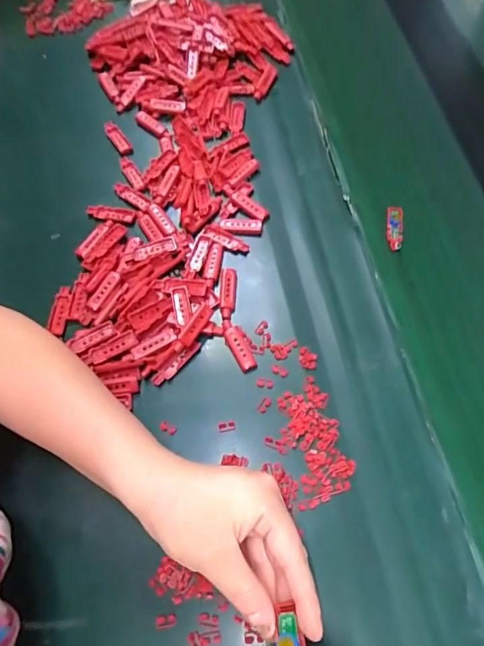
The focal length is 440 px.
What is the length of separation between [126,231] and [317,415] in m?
0.28

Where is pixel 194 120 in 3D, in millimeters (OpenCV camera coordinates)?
(-56, -240, 567)

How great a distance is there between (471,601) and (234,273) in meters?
0.35

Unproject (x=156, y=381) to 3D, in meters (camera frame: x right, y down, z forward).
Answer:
(-0.079, 0.058, 0.410)

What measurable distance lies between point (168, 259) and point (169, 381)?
131 mm

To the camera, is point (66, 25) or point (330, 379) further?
point (66, 25)

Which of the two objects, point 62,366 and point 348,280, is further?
point 348,280

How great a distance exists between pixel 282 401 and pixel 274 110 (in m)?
0.38

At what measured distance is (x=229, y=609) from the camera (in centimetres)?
31.4

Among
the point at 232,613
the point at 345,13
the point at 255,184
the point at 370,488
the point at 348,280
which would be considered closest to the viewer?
the point at 232,613

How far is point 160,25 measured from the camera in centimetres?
63.9

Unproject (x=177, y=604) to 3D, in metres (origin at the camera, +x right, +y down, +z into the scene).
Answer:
(-0.050, 0.219, 0.318)

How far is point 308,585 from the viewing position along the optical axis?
229 millimetres

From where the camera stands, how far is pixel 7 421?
330 mm

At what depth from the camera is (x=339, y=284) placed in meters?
0.46

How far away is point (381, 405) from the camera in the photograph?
0.38 m

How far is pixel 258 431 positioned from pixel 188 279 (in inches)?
6.78

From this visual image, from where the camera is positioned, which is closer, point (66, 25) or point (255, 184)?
point (255, 184)

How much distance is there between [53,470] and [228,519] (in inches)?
8.44

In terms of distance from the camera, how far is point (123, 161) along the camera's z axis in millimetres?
544

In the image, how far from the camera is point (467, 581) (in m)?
0.31

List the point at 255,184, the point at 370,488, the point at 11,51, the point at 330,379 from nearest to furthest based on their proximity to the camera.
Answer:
the point at 370,488 < the point at 330,379 < the point at 255,184 < the point at 11,51

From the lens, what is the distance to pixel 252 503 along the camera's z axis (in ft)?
0.77
